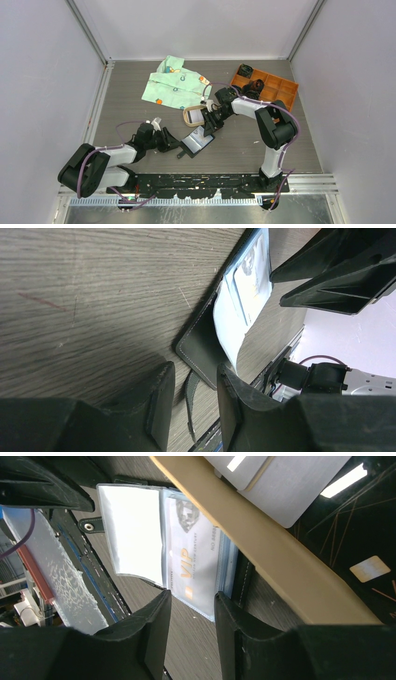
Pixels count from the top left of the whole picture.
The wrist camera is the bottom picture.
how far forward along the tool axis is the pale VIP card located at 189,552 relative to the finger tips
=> Around 2.8 cm
